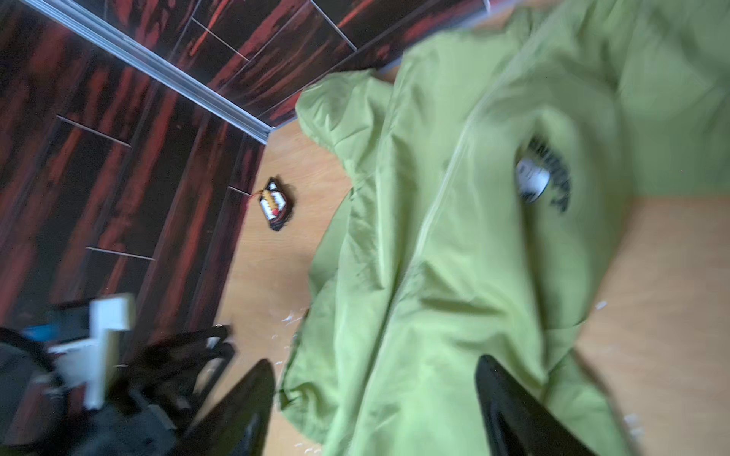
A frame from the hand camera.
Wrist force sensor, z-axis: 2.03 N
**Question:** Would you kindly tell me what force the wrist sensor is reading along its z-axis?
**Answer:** The wrist sensor is reading 2.03 N along its z-axis.

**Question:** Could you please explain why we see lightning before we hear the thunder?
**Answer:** Light travels much faster than sound, so the flash reaches us first.

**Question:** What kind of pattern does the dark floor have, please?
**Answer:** Dark planks with reddish streaks

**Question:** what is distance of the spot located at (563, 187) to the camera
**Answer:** 19.1 cm

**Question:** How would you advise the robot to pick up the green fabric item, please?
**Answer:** Pinch a raised fold and lift gently

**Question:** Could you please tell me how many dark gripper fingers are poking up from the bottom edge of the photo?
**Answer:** Two

